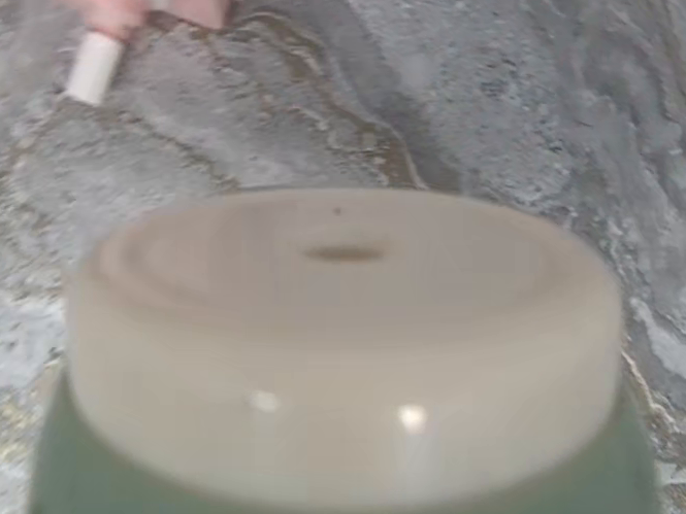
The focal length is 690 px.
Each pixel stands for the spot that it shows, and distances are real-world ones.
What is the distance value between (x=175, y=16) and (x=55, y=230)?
7.6 centimetres

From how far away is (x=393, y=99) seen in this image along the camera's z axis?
0.771 feet

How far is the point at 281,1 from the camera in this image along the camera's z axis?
22.8 cm

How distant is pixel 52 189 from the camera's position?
224mm

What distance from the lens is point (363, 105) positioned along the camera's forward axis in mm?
234

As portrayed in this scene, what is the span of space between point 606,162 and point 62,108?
7.41 inches

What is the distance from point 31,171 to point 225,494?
0.623ft

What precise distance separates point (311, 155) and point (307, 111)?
14 mm

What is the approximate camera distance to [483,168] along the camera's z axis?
24.1cm

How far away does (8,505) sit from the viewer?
231mm

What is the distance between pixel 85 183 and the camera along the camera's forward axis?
22.5 cm

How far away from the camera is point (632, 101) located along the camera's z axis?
0.25m

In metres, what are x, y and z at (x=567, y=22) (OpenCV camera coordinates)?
(0.081, -0.080, 0.241)

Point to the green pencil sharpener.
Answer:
(336, 489)

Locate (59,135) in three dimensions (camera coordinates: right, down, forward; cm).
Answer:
(-9.2, -3.8, 22.3)
